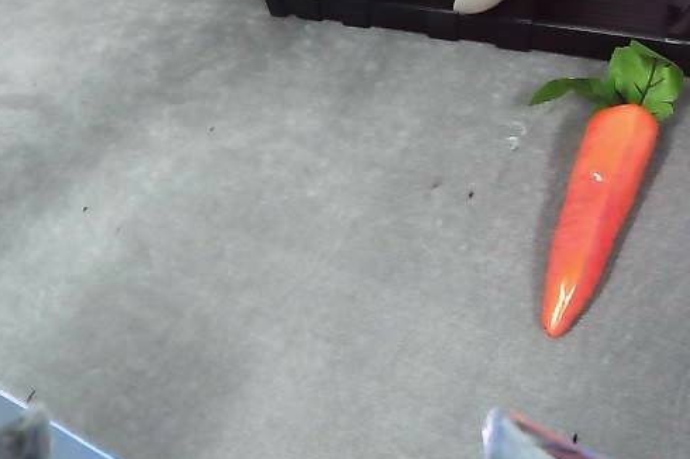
Estimate the straight-line distance from the gripper tips to the carrot at pixel column 638, row 89. I need it in metres.
approx 0.364 m
